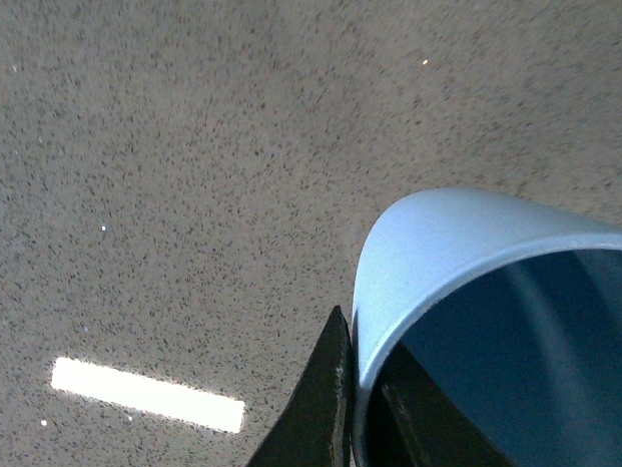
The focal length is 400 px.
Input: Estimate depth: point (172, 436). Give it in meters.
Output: 0.283
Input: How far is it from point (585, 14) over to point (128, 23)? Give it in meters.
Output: 0.304
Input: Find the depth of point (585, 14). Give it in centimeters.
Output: 25.6
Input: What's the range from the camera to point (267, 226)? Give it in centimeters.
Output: 27.4
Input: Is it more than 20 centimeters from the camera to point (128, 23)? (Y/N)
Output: Y
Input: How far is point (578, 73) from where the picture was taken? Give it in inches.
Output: 10.1
